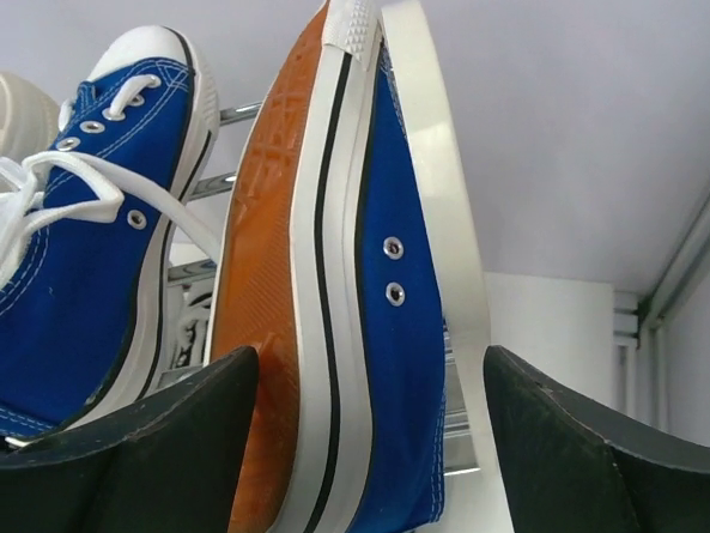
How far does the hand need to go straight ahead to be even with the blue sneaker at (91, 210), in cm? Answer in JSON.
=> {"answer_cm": 5.6}
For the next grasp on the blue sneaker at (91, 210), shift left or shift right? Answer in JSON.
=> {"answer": "left"}
